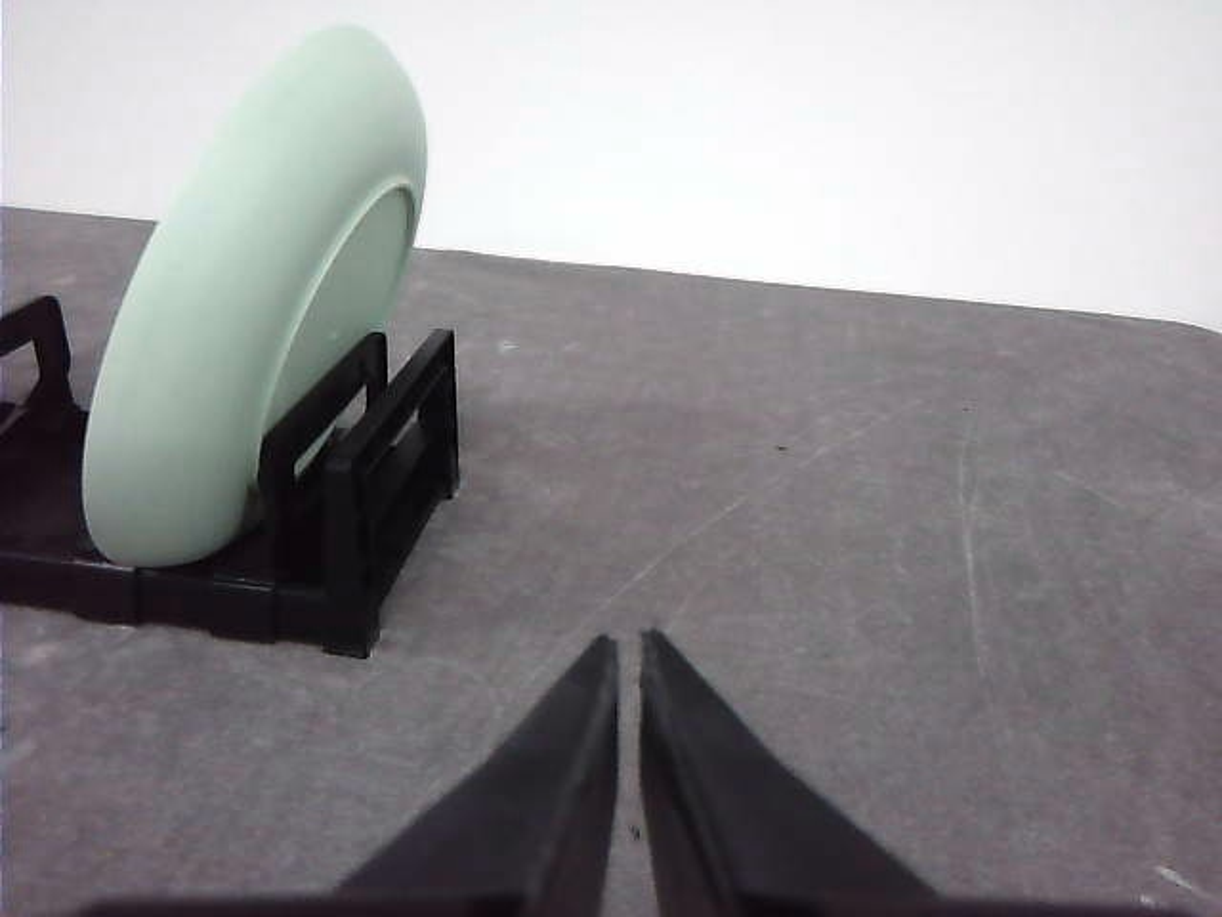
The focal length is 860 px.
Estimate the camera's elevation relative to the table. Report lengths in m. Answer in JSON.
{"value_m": 0.217}

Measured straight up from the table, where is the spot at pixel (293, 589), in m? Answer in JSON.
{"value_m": 0.019}

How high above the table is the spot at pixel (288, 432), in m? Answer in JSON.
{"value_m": 0.077}

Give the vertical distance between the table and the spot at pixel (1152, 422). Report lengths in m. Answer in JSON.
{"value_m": 0.000}

